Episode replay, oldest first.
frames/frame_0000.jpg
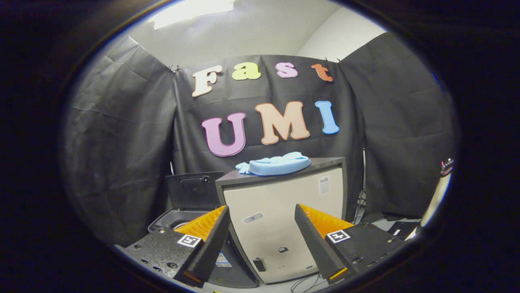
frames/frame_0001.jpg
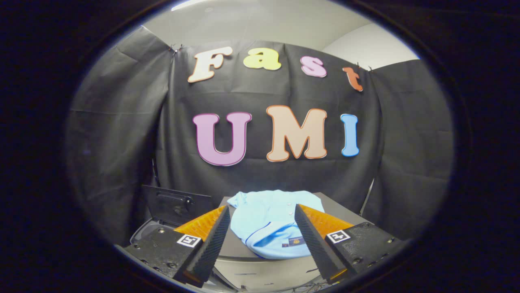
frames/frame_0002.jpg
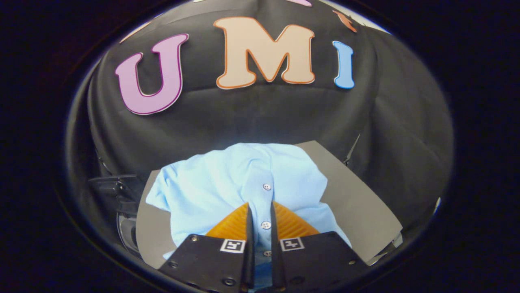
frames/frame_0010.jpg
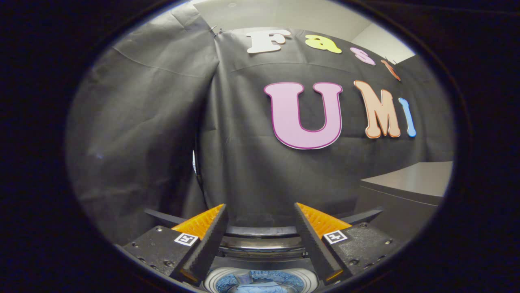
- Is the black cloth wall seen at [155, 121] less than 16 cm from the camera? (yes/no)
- no
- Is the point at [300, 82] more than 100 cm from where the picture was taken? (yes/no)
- no
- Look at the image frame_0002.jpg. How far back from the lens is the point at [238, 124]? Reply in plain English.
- The point at [238, 124] sits 39.2 cm from the camera.
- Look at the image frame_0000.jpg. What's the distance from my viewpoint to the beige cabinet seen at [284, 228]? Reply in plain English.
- The beige cabinet seen at [284, 228] has a depth from the camera of 33.1 cm.
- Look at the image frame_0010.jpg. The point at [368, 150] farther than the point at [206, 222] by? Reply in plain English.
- Relative to the camera, the point at [368, 150] is deeper than the point at [206, 222] by 28.9 cm.
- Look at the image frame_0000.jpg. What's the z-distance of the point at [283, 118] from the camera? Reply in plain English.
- The range from the camera to the point at [283, 118] is 80.5 cm.
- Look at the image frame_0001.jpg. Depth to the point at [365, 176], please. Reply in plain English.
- Judging by eye, the point at [365, 176] is 68.4 cm from the camera.
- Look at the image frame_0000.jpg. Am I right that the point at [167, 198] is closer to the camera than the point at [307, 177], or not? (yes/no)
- no
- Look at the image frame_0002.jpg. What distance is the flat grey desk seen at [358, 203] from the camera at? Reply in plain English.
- The distance between the lens and the flat grey desk seen at [358, 203] is 13.5 cm.
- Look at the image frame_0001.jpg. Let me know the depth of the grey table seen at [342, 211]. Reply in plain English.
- The image puts the grey table seen at [342, 211] at a depth of 26.3 cm.
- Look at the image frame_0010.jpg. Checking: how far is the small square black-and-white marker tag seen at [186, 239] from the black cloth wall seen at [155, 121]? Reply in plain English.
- distance from the small square black-and-white marker tag seen at [186, 239] to the black cloth wall seen at [155, 121] is roughly 29.9 cm
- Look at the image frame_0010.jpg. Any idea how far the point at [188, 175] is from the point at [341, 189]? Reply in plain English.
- The straight-line distance between the point at [188, 175] and the point at [341, 189] is 50.9 cm.
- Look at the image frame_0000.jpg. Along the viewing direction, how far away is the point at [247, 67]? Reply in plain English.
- From where the picture was taken, the point at [247, 67] is about 82.5 cm away.
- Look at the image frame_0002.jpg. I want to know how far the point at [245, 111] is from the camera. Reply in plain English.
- From the lens, the point at [245, 111] is about 36.8 cm away.
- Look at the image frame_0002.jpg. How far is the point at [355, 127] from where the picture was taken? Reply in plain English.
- Measured from the camera, the point at [355, 127] is 59.1 cm away.
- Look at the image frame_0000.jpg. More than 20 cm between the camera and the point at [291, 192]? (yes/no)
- yes
